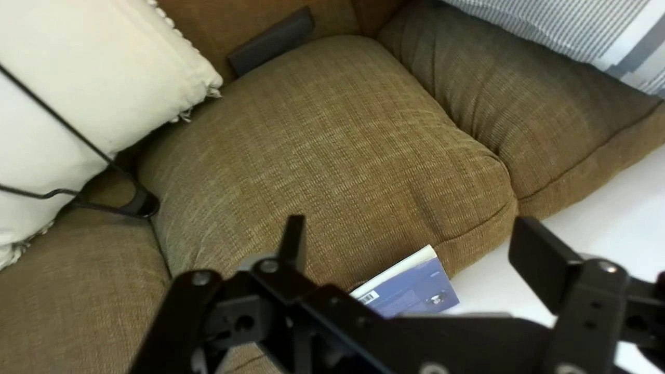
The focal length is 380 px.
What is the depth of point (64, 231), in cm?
57.8
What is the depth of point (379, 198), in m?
0.54
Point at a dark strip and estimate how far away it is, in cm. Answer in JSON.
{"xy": [273, 41], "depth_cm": 73.0}
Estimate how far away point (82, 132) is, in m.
0.51
